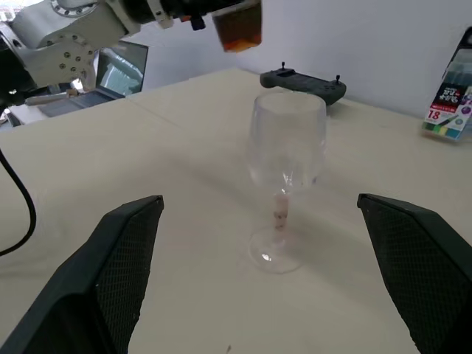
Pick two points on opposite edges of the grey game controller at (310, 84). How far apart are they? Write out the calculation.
Physical size ≈ 22.2 cm
Edges: (261, 73), (345, 93)
Apparent size = √((345 − 261)² + (93 − 73)²) = 86 px
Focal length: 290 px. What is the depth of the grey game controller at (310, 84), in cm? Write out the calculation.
Distance = focal length × physical size ÷ apparent size = 290 × 22.2 ÷ 86 = 74.9 cm
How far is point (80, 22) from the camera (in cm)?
28.5
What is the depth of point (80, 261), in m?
0.06
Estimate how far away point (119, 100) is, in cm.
78.2
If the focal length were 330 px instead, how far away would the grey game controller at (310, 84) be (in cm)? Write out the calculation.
Distance = focal length × physical size ÷ apparent size = 330 × 22.2 ÷ 86 = 85.2 cm
